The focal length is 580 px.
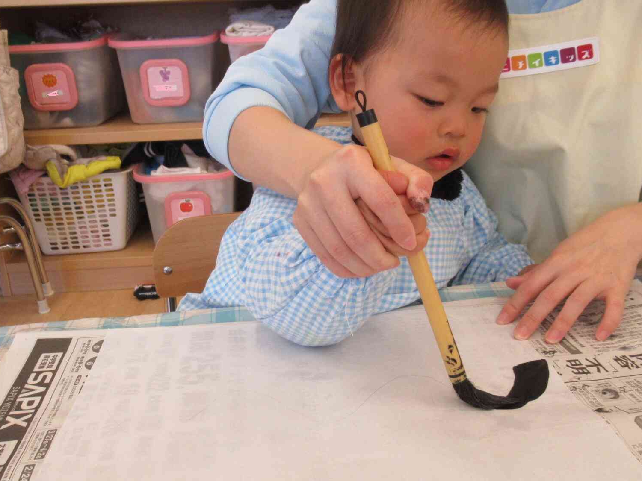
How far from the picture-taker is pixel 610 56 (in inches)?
27.5

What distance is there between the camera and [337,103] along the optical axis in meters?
0.70

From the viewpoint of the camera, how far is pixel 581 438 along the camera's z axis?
44 cm

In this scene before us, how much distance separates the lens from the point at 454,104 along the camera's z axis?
60cm

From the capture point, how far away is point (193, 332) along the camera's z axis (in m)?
0.60

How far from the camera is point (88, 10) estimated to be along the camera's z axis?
6.34 feet

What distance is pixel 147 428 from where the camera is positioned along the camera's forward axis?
47 centimetres

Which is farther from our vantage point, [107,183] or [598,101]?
[107,183]

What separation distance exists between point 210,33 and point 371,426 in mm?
1789

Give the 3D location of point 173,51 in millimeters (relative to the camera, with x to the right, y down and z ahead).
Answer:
(-433, -556, 1683)

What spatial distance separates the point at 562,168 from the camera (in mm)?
743

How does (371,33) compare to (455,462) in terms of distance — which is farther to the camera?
(371,33)

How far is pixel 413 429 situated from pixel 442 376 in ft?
0.27

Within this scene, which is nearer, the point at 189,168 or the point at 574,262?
the point at 574,262

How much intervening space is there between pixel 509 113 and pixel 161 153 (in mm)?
1379

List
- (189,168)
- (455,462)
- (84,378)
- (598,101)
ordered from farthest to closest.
1. (189,168)
2. (598,101)
3. (84,378)
4. (455,462)

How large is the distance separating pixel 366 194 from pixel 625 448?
27 cm

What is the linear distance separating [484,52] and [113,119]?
1.54 meters

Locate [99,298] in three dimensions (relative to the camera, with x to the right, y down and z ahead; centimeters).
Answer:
(-70, 18, 187)

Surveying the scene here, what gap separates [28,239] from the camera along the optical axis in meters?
1.70

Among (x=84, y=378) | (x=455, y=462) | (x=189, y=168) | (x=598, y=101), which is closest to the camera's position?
(x=455, y=462)

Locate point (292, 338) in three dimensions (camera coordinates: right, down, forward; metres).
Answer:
(-0.03, 0.10, 0.57)

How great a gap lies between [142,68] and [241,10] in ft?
1.22
